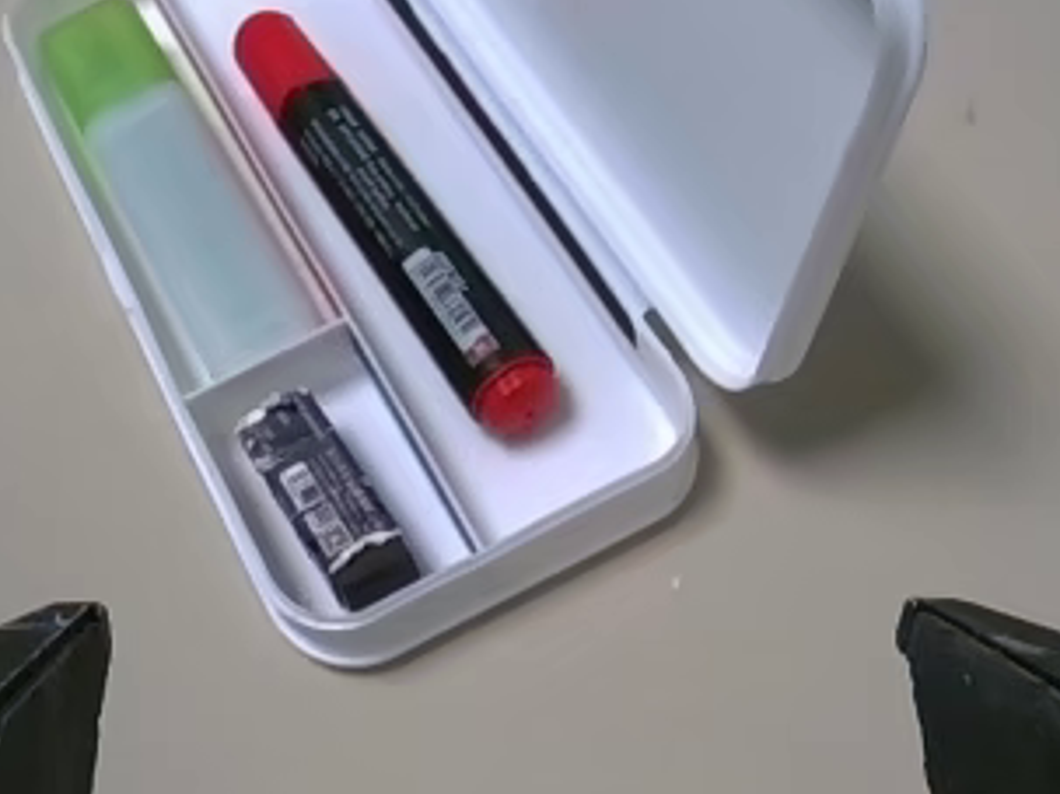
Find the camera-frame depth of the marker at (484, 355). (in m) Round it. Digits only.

0.26

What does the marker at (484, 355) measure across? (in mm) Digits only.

17

